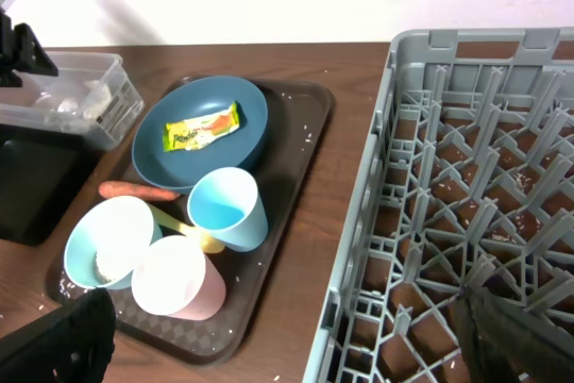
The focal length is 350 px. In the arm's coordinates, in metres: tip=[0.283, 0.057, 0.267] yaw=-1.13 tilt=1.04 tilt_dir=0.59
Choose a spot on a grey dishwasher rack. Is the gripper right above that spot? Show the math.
Grey dishwasher rack: at (493, 160)
Spot straight below the gripper: below the picture
Gap right in the picture ≈ 0.152 m
Gap up in the picture ≈ 0.175 m
Picture right, in the arm's axes = (cos(yaw), sin(yaw)) = (cos(-1.13), sin(-1.13)) = (0.427, -0.904)
Picture up, in the arm's axes = (-sin(yaw), cos(yaw)) = (0.904, 0.427)
Move = gap right * picture right + gap up * picture up = 0.152 * (0.427, -0.904) + 0.175 * (0.904, 0.427) = (0.223, -0.063) m
Goal = tip + move = (0.283, 0.057) + (0.223, -0.063) = (0.506, -0.006) m
Length of the move = sqrt(0.223^2 + (-0.063)^2) = 0.232 m
Lined up (within 0.02 m)? 0.232 >= 0.02, so no
